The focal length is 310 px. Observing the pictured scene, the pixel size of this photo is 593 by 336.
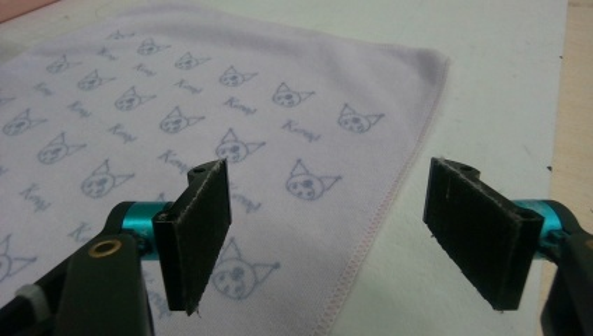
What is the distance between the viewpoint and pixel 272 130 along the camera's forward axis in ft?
0.662

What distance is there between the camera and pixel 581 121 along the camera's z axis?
0.215 m

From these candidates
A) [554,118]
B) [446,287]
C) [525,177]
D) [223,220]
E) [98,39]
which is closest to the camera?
[223,220]

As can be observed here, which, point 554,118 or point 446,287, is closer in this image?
point 446,287

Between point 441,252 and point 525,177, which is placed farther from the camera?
point 525,177

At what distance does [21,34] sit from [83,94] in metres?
0.171

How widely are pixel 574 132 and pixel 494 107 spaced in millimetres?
62

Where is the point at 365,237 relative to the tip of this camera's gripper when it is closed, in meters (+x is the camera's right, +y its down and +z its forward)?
(0.025, 0.027, 0.036)

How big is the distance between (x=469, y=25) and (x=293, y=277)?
277 mm

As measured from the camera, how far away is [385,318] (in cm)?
12.5

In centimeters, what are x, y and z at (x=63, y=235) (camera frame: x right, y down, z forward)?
(-12.4, 3.6, 16.0)

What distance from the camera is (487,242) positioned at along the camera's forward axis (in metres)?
0.073

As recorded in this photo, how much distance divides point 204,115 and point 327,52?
0.120 meters

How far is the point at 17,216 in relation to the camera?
0.171m

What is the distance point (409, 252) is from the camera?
14.2cm

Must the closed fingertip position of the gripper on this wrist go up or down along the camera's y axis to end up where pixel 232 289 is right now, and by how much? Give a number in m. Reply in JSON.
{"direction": "down", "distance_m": 0.048}

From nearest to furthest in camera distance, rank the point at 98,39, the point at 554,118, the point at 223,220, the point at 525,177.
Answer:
the point at 223,220
the point at 525,177
the point at 554,118
the point at 98,39

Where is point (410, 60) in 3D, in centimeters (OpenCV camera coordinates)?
(9.2, -8.6, 24.4)

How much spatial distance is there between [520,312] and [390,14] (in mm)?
274

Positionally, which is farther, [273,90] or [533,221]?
[273,90]

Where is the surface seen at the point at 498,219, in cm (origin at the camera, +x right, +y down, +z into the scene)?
(4.7, 1.2, 7.0)

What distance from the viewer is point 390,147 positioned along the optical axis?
185 mm

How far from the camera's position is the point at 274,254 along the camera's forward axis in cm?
14.6

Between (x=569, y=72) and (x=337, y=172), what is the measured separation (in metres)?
0.235

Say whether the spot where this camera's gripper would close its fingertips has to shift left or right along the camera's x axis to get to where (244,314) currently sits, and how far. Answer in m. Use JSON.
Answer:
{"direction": "left", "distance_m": 0.031}

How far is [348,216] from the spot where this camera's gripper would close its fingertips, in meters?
0.051

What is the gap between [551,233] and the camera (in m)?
0.068
